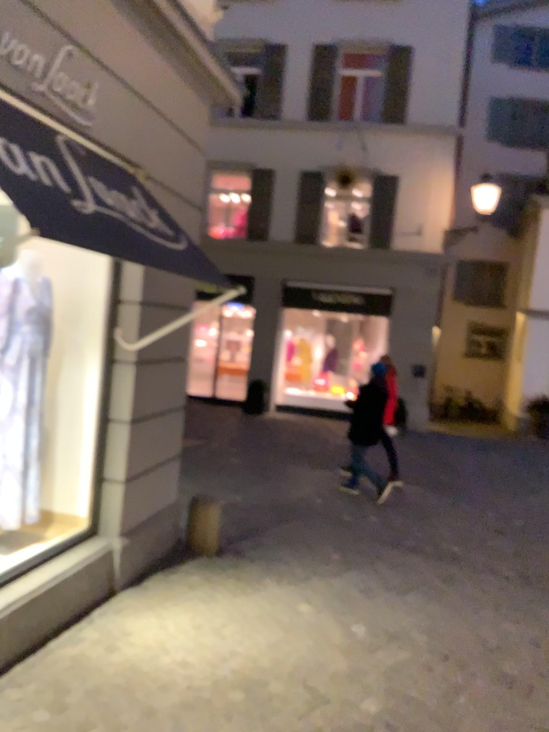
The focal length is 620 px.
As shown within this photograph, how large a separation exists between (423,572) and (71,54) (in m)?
4.34

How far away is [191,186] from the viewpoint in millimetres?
4500

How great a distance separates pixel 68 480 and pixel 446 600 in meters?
2.83

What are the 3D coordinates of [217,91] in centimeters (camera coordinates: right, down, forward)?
(-41, -197, 456)

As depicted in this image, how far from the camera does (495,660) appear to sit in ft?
12.4

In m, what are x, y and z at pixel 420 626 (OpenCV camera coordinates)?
(0.98, 1.78, 4.10)

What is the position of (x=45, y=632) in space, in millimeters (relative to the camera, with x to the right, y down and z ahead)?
(-1257, 1512, 3406)

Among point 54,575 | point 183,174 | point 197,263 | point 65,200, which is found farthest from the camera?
point 183,174

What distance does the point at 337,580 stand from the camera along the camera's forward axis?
4703 millimetres

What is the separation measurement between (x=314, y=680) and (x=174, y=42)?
4063 millimetres

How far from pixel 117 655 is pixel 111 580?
82cm

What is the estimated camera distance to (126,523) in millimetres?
4340

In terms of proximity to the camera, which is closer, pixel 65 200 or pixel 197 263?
pixel 65 200

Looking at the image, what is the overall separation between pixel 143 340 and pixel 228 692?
2.25 m

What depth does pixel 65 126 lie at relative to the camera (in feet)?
10.1

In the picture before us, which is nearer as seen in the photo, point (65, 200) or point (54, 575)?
point (65, 200)

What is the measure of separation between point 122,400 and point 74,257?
3.35 feet

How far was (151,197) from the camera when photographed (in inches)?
150

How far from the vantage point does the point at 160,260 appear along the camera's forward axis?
274 cm

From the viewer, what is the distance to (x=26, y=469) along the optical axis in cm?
368

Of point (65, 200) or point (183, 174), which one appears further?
point (183, 174)

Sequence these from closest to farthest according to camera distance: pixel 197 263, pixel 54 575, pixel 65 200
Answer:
pixel 65 200 < pixel 197 263 < pixel 54 575

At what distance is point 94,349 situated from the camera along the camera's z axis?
4.19 m
